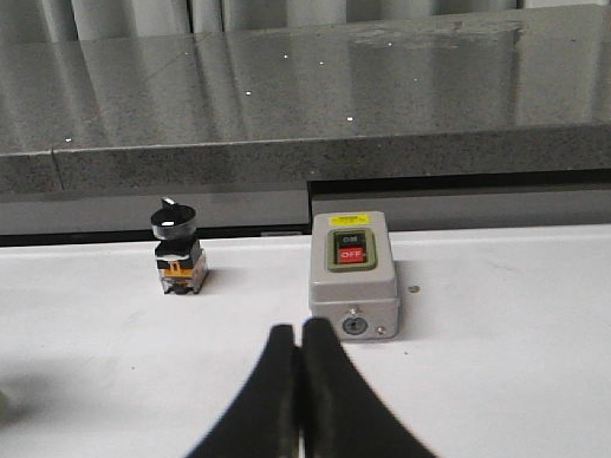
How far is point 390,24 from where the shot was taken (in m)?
1.005

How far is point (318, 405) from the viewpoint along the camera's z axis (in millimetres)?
83

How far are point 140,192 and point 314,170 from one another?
163 millimetres

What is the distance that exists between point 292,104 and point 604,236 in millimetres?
312

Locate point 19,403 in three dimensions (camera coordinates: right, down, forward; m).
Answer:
(-0.181, 0.110, 0.373)

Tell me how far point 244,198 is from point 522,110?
0.259 m

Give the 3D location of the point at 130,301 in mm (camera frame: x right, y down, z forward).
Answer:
(-139, 58, 465)

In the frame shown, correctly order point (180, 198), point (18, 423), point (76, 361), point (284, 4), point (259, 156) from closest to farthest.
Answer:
point (18, 423)
point (76, 361)
point (259, 156)
point (180, 198)
point (284, 4)

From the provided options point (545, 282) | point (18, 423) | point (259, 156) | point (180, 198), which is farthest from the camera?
point (180, 198)

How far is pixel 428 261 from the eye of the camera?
1.589 ft

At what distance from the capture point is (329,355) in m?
0.097

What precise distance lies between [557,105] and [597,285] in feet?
0.552

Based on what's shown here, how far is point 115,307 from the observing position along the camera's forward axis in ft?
1.502

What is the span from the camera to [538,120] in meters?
0.484

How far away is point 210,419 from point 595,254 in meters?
0.329

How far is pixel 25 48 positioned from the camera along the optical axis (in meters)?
1.041

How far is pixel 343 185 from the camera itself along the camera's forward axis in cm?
52.6

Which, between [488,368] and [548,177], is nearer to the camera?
[488,368]

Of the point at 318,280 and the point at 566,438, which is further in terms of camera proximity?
the point at 318,280

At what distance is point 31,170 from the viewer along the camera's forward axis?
0.515 metres

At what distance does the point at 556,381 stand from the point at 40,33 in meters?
1.120

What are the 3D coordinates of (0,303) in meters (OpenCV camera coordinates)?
(-0.247, 0.061, 0.474)

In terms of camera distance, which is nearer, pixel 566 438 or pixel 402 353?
pixel 566 438
